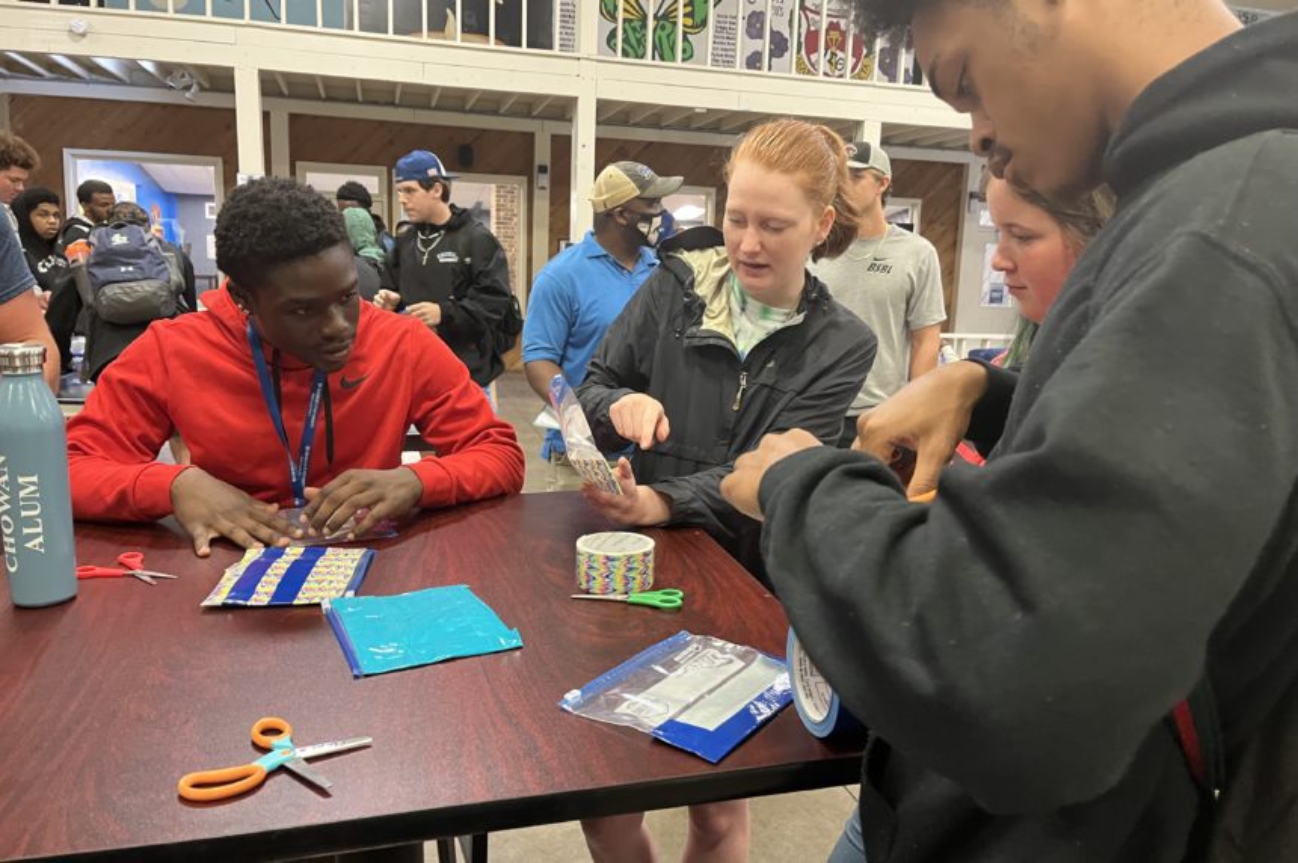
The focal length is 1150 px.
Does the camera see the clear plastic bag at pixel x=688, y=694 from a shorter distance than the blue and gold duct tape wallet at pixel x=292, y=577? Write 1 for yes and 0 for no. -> 1
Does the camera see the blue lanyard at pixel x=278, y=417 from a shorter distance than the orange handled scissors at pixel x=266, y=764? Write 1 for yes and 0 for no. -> 0
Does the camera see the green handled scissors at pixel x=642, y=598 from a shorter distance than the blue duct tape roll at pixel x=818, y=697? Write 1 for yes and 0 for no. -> 0
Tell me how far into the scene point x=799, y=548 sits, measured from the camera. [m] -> 0.785
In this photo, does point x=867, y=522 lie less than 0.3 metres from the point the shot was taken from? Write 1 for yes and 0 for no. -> 0
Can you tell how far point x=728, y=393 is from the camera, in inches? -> 65.8
